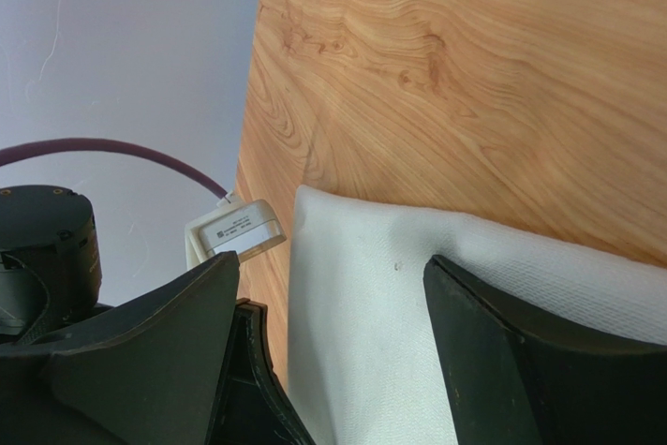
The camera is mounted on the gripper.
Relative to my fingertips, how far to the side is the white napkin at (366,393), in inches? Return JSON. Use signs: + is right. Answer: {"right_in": 0.6}
